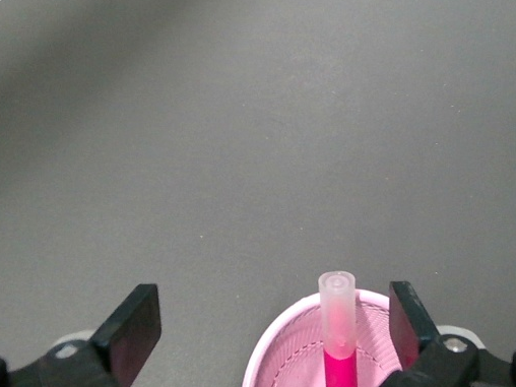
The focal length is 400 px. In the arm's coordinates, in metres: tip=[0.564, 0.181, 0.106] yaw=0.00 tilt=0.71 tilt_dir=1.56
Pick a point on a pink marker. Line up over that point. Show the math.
Pink marker: pixel (336, 359)
Going straight down, the gripper lands at: (283, 343)
Gap right in the image ≈ 0.026 m
Gap up in the image ≈ -0.015 m
Image right, in the arm's axes = (cos(yaw), sin(yaw)) = (cos(0.00), sin(0.00)) = (1.000, 0.000)
Image up, in the arm's axes = (-sin(yaw), cos(yaw)) = (0.000, 1.000)
Move = gap right * image right + gap up * image up = 0.026 * (1.000, 0.000) + (-0.015) * (0.000, 1.000) = (0.026, -0.015) m
Target = tip + move = (0.564, 0.181) + (0.026, -0.015) = (0.590, 0.166) m
Distance to move = sqrt(0.026^2 + (-0.015)^2) = 0.030 m
Lined up to begin with (within 0.02 m)? 0.030 >= 0.02, so no
